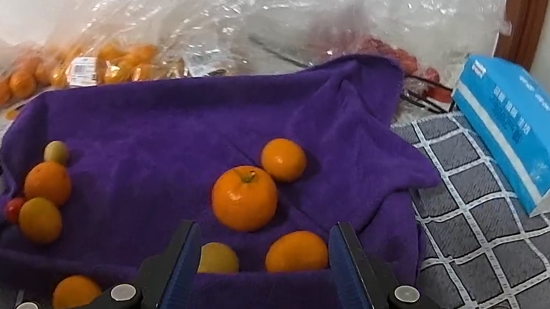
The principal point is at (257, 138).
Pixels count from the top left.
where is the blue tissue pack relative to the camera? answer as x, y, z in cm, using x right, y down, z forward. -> [20.8, 1.2, 18.2]
